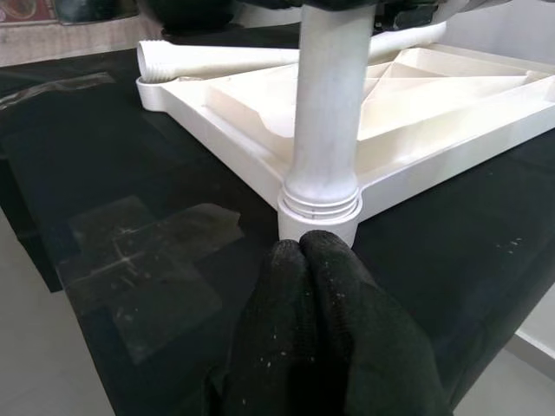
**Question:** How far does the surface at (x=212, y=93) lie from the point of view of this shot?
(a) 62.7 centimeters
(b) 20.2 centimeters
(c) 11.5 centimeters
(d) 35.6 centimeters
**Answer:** (d)

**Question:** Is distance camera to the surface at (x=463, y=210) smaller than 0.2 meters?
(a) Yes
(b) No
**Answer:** (b)

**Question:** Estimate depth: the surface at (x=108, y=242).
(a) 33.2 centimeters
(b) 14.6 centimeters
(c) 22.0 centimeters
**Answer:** (c)

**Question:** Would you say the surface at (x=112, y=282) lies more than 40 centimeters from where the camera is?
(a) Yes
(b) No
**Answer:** (b)

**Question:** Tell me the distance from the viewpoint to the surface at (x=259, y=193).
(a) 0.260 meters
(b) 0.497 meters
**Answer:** (a)

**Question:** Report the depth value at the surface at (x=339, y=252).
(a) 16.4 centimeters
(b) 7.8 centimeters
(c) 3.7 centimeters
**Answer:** (b)

